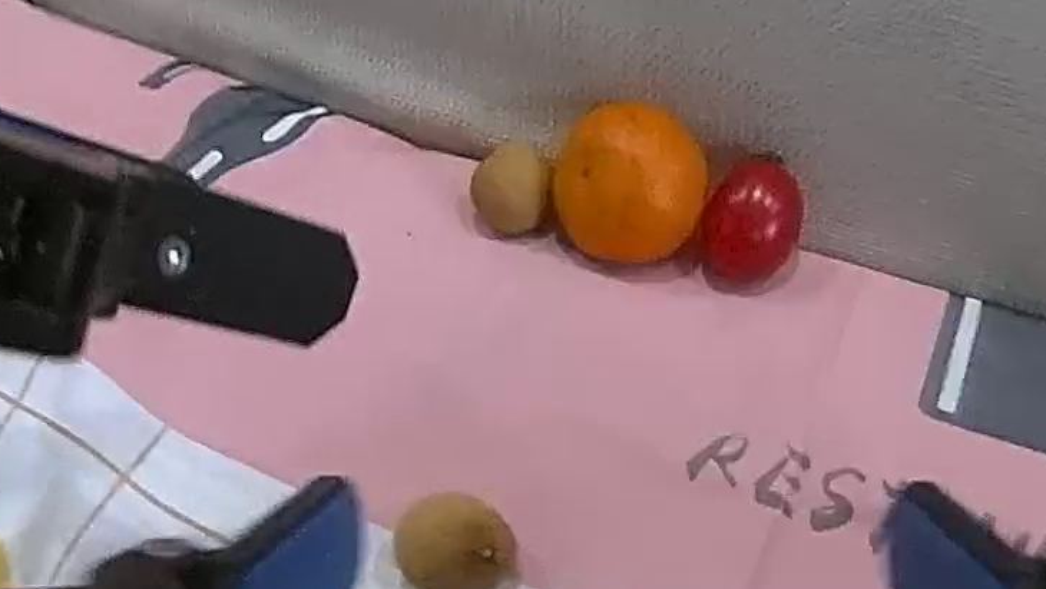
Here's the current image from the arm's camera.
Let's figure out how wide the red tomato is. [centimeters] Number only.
2.9
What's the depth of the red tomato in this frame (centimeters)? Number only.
30.5
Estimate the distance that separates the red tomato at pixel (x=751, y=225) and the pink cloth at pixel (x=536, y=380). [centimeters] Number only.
7.4
